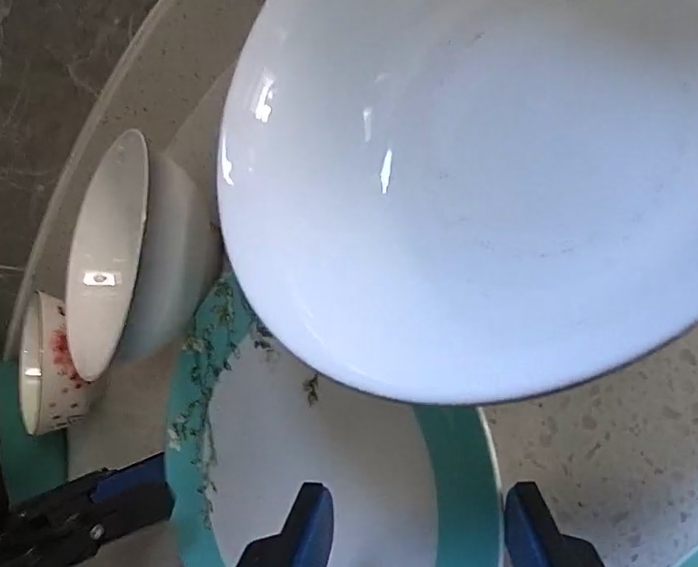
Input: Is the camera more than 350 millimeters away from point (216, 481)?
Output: no
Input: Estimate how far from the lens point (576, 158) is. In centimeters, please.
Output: around 12.5 centimeters
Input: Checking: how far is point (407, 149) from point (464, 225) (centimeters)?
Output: around 3.5 centimeters
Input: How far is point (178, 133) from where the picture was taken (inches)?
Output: around 12.3 inches
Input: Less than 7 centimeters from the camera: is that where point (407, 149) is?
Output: no
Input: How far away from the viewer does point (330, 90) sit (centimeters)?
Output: around 15.3 centimeters
